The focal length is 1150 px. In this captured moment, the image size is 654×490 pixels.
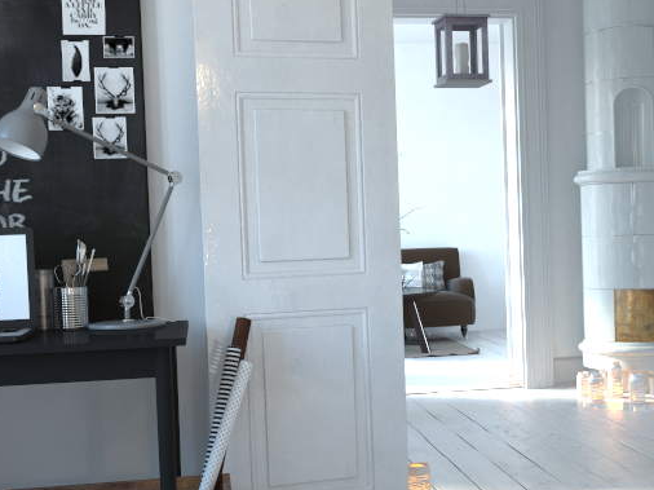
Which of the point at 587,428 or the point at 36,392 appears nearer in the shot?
the point at 36,392

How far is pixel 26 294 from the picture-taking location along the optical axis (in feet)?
11.4

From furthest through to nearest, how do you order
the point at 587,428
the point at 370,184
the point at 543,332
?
the point at 543,332 → the point at 587,428 → the point at 370,184

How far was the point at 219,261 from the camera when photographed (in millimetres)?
3738

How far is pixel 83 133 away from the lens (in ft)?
11.5

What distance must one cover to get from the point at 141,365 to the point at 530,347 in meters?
4.31

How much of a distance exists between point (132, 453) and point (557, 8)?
4442 millimetres

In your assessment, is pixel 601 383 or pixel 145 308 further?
pixel 601 383

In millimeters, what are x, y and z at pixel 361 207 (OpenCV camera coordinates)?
(117, -126, 3863)

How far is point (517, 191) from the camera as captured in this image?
7.10 meters

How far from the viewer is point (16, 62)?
3780mm

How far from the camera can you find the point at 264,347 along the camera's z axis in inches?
149

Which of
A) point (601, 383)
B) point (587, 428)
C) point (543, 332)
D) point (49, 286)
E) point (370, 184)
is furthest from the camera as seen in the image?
point (543, 332)

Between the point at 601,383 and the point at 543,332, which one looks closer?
the point at 601,383

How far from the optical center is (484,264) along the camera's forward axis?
1116 cm

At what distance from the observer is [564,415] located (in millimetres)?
6024

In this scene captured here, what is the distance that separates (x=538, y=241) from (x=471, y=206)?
4074 mm

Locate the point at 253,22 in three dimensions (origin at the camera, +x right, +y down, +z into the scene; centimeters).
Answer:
(-23, -72, 377)

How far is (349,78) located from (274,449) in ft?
4.11

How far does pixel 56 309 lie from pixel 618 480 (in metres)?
2.29

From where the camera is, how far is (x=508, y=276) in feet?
24.2

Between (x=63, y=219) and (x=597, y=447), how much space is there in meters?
2.66

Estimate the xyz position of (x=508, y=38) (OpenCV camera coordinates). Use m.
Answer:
(1.15, -1.31, 7.19)
